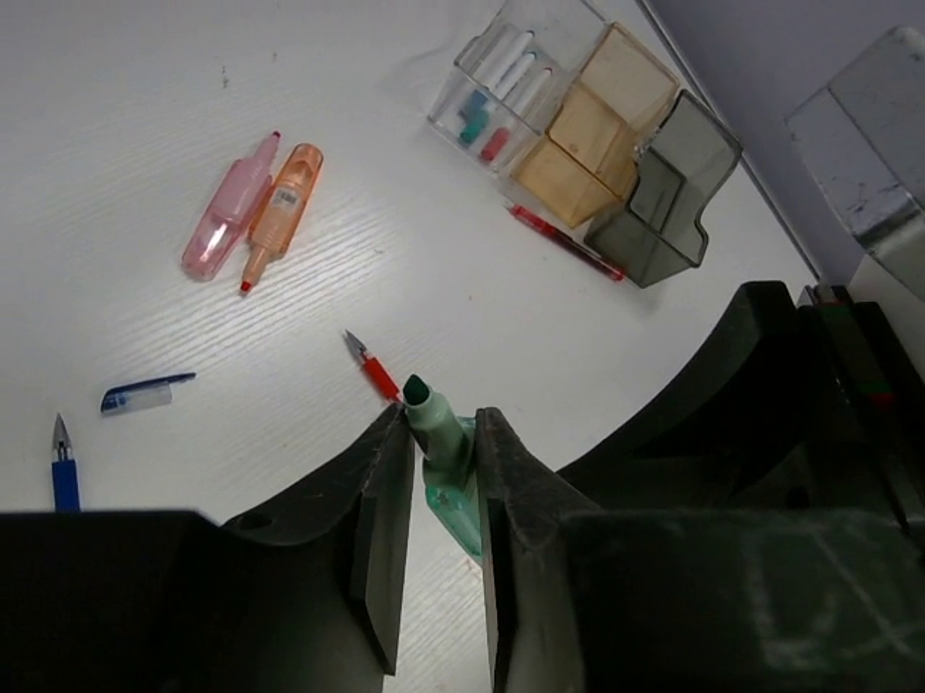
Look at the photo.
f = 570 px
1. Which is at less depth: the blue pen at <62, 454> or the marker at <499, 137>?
blue pen
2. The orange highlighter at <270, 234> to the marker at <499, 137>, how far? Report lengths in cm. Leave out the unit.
20.3
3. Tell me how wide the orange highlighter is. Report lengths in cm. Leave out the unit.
2.4
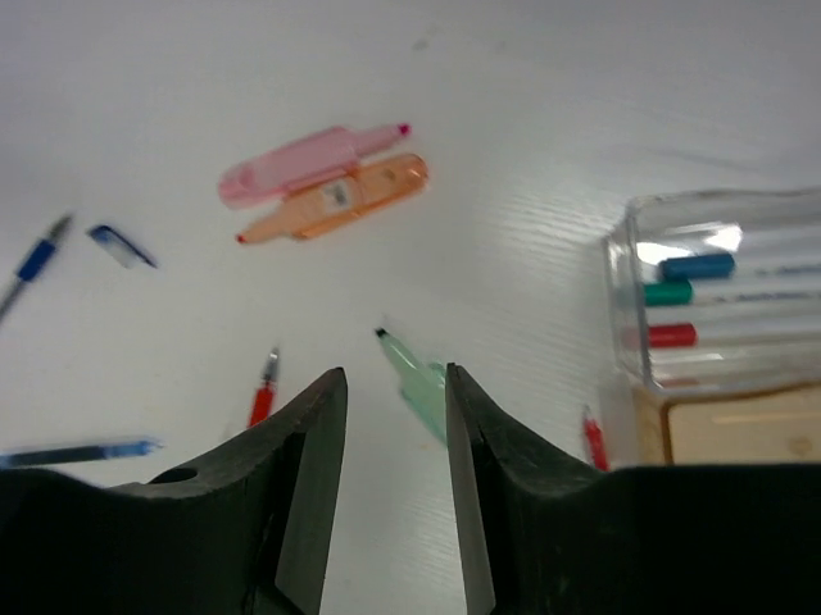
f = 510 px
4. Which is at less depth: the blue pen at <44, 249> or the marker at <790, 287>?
marker
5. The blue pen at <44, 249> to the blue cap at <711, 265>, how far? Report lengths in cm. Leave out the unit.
39.3
